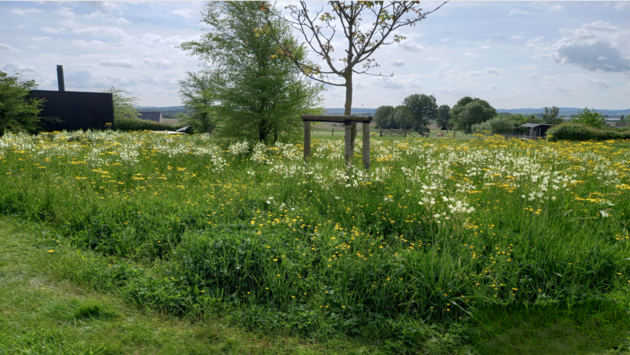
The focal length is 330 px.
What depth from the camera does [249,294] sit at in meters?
3.46

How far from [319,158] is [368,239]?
5458 millimetres

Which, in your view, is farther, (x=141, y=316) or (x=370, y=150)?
(x=370, y=150)

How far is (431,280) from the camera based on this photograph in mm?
3352

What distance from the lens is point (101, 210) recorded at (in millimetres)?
5352

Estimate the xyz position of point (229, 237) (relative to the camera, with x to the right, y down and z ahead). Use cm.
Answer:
(-103, 73, 398)

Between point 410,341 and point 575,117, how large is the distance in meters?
58.2

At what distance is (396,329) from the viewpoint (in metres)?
3.04

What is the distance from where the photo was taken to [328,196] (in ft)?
18.9

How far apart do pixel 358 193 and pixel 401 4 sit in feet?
12.9

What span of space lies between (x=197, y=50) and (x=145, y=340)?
1485cm

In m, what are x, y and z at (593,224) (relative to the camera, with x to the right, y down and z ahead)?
(3.96, 0.67, 4.70)

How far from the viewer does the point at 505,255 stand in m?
3.71

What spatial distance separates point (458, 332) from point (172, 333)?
2.61 meters

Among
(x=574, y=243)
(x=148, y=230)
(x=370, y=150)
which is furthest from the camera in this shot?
(x=370, y=150)

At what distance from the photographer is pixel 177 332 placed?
3.03 metres

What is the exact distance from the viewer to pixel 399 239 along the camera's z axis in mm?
4352

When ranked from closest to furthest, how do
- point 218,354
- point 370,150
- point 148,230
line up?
point 218,354, point 148,230, point 370,150

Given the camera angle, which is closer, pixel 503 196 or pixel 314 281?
pixel 314 281

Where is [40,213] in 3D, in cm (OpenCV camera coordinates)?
(-482, 64, 579)

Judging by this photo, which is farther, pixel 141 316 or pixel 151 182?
pixel 151 182

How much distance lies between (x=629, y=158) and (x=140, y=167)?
42.0ft

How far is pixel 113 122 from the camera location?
2809cm
